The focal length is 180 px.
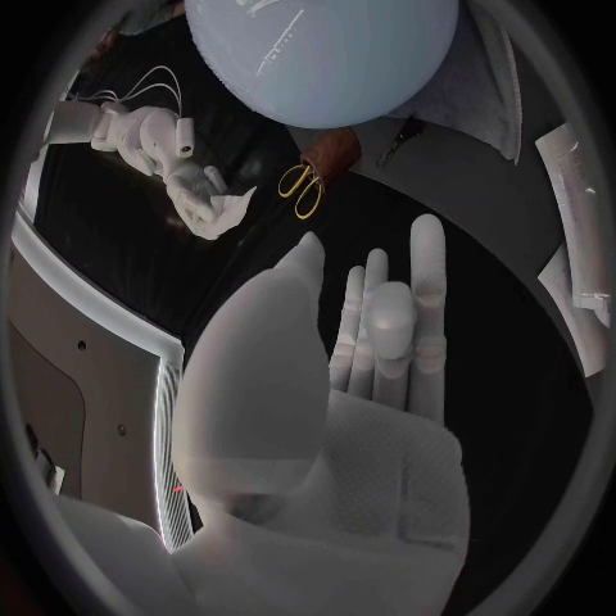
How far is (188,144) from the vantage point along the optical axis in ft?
0.707
